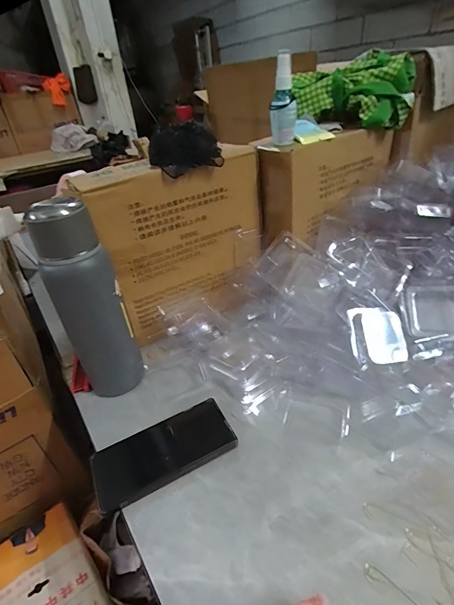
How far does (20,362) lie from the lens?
0.522 m

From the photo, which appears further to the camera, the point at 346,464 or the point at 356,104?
the point at 356,104

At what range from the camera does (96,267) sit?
0.408 metres

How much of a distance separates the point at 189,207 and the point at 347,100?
0.345m

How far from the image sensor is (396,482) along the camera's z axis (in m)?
0.358

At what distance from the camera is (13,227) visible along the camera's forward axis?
689mm

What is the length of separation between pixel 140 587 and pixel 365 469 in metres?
0.467

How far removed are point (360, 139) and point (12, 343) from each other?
65.8cm

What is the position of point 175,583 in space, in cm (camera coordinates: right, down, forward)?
(-4.6, 25.4, 30.5)

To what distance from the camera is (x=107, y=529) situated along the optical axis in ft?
2.051

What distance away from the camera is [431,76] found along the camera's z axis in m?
0.582

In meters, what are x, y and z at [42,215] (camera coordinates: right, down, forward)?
(-0.194, -0.092, 0.354)

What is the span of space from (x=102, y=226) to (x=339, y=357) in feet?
1.244

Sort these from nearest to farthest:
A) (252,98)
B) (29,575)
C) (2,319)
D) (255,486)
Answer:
(255,486), (2,319), (29,575), (252,98)

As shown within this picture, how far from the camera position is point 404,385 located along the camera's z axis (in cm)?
44.1

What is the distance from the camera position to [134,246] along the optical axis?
499 millimetres

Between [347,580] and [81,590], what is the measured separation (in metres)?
0.465

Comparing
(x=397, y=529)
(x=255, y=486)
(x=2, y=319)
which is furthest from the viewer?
(x=2, y=319)

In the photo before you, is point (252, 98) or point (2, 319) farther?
point (252, 98)

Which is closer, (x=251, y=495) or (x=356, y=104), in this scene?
(x=251, y=495)

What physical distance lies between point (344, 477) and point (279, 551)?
0.336 feet

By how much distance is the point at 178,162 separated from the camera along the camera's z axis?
0.483 meters

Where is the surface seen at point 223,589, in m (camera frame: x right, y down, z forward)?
(-0.003, 0.252, 0.298)
